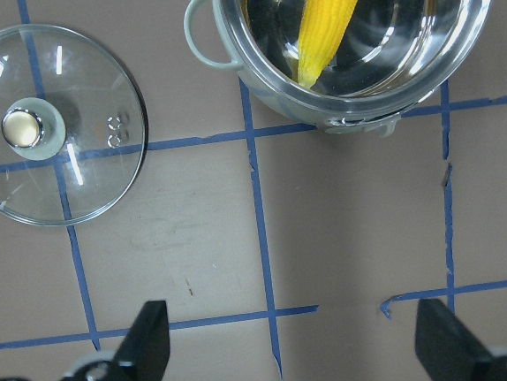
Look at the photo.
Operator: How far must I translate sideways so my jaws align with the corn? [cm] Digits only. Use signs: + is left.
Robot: -4.5
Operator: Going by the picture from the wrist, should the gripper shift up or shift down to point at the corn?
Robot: up
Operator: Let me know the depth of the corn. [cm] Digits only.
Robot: 40.3
